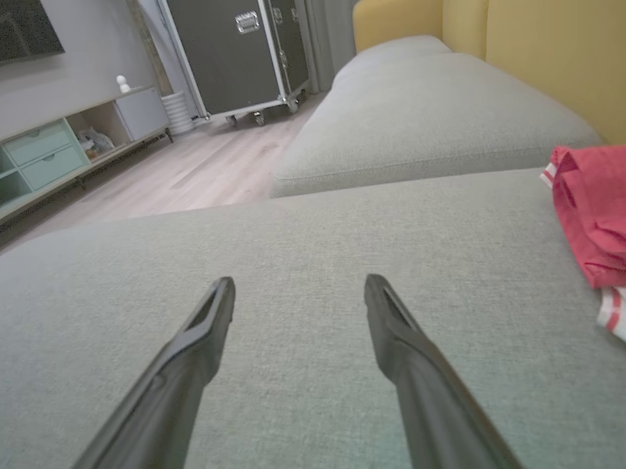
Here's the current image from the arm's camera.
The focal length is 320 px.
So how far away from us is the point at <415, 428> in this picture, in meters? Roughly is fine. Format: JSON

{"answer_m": 0.07}

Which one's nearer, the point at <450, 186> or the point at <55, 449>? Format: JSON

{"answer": "point at <55, 449>"}

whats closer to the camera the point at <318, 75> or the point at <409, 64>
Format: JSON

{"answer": "point at <409, 64>"}

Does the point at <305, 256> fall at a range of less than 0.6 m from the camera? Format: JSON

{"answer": true}

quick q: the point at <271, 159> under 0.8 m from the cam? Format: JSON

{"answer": false}

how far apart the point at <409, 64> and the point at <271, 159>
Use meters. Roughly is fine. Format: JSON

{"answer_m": 0.90}

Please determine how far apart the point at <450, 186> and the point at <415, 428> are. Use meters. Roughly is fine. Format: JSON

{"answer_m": 0.31}

